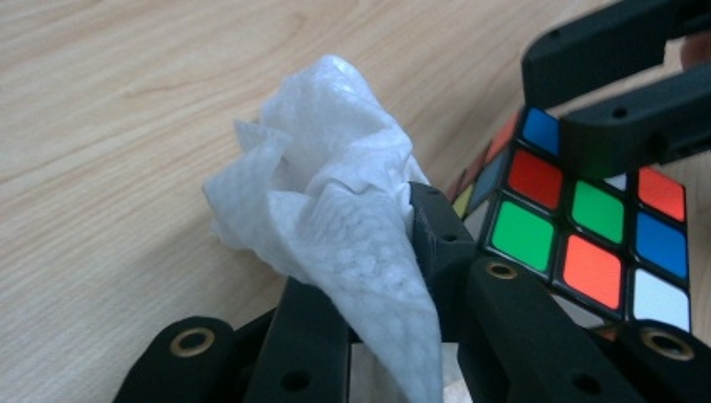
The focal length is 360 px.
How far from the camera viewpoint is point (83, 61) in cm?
15.1

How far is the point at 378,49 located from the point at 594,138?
134 mm

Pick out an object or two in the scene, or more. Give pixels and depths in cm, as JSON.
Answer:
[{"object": "crumpled white paper wipe", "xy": [336, 219], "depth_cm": 7.0}]

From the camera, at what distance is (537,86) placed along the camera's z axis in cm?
10.5

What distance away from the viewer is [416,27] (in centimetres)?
20.8

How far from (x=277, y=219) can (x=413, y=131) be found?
11.2 cm

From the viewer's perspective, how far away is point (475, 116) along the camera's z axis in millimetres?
184

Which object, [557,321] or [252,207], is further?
[252,207]

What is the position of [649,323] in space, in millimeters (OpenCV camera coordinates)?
(49, 20, 60)

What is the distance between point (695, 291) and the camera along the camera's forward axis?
162 millimetres

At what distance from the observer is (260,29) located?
0.181 m

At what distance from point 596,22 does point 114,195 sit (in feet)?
0.523

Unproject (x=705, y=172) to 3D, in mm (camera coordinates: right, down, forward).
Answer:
(197, -16, 202)

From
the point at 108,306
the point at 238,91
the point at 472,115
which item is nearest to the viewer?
the point at 108,306

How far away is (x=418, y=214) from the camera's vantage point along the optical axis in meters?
0.080

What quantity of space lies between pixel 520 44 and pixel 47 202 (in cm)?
24.9

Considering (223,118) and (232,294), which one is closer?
(232,294)

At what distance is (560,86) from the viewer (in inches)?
4.19
